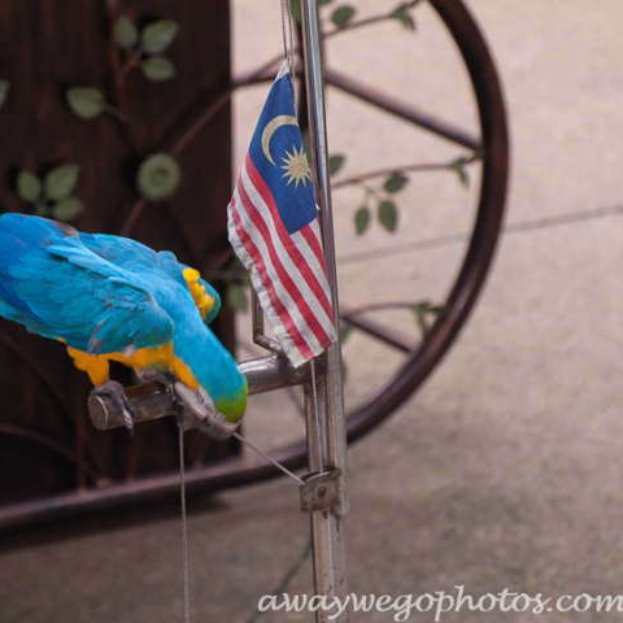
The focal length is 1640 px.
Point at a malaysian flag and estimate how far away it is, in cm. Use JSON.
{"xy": [283, 230], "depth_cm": 194.6}
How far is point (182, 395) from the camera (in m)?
1.942
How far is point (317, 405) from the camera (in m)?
2.047
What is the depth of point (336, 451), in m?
2.054
